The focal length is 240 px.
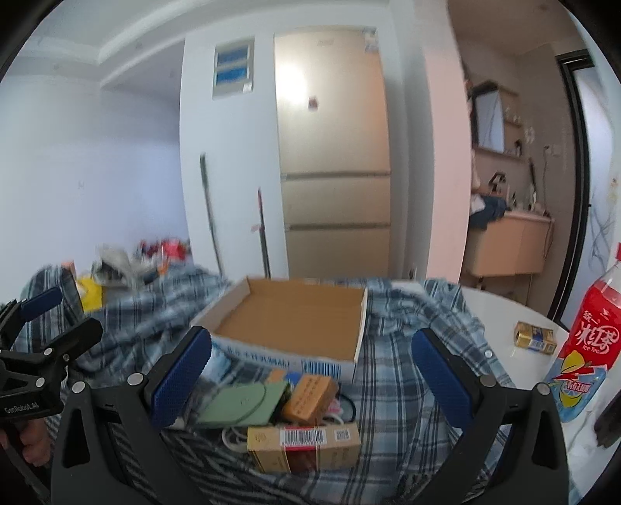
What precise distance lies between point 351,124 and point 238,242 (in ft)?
3.933

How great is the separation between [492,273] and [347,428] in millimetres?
1542

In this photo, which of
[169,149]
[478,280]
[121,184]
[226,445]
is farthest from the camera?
[169,149]

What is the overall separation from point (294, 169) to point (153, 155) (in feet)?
8.914

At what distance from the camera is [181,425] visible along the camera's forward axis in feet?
0.568

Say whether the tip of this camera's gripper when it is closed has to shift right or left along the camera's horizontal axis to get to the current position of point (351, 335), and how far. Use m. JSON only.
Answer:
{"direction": "right", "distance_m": 0.063}

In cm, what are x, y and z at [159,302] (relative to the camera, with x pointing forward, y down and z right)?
(40.9, 8.7, -30.4)

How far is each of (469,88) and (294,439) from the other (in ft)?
7.182

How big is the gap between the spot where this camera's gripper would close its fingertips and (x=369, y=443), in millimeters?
165

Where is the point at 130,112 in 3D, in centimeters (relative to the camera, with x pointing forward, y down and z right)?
(192.8, -184.6, -225.5)

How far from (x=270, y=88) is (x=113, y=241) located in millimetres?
2374

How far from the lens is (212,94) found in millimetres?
1378

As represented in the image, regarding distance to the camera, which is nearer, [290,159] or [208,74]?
[290,159]

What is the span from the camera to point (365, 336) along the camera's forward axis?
34.9cm

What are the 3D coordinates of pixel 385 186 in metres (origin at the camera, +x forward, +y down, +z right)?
(1.040, -0.340, 0.357)

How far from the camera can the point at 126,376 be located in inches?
8.87

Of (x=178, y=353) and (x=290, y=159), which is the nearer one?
(x=178, y=353)

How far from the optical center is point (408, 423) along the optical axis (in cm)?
19.5

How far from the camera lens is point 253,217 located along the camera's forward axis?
169.3cm

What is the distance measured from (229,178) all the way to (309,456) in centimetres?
174.2

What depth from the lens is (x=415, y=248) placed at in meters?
1.438

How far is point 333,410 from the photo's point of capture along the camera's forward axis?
0.211 meters

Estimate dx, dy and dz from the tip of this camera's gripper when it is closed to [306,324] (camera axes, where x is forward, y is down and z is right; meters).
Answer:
(0.255, 0.070, -0.006)

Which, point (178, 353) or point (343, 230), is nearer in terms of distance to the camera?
point (178, 353)

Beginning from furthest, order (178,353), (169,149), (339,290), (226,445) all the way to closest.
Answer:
1. (169,149)
2. (339,290)
3. (226,445)
4. (178,353)

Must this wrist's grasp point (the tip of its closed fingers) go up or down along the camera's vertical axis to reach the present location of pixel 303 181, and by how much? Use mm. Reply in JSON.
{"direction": "up", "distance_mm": 403}

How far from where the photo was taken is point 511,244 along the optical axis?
3.580 ft
